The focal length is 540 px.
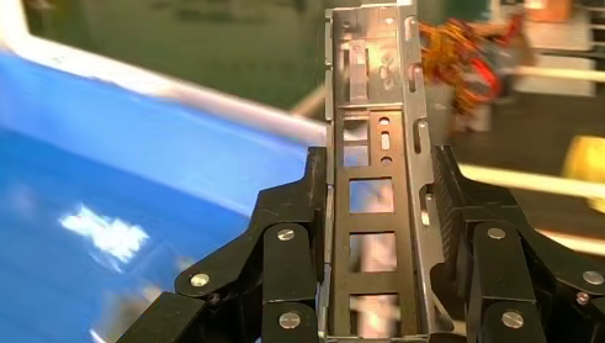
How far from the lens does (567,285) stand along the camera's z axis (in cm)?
10.1

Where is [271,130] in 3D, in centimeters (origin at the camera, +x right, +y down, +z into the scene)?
(-2.2, -3.1, 40.5)

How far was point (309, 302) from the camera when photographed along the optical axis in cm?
9.9

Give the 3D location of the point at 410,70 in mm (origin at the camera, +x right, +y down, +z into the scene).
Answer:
(38, -35, 186)

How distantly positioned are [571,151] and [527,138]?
94mm

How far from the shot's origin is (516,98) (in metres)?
1.343

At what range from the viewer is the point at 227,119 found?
0.418 metres

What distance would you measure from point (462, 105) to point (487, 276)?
3.848 feet

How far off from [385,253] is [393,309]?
0.66 inches

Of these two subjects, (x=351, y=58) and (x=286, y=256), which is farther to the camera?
(x=351, y=58)

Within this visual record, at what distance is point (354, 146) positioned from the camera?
0.177 meters

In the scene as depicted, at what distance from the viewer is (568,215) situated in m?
0.890

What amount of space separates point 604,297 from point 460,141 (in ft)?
3.569

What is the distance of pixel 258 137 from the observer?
0.409 meters

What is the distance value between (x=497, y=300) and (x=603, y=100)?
4.709 ft

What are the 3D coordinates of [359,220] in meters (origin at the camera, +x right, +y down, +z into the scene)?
(0.017, 0.014, 0.159)

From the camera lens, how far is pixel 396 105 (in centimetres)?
18.0

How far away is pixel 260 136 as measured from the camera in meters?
0.408

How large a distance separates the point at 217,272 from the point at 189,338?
1.8 cm

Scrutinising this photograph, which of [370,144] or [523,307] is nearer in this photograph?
[523,307]
